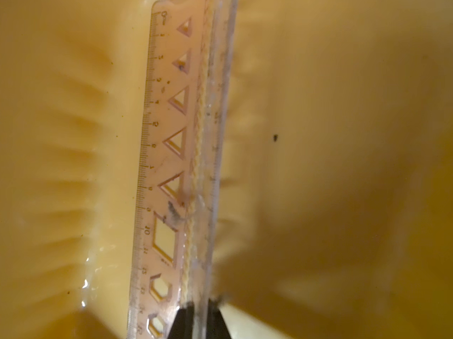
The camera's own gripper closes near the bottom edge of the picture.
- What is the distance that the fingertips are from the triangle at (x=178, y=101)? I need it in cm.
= 8.7
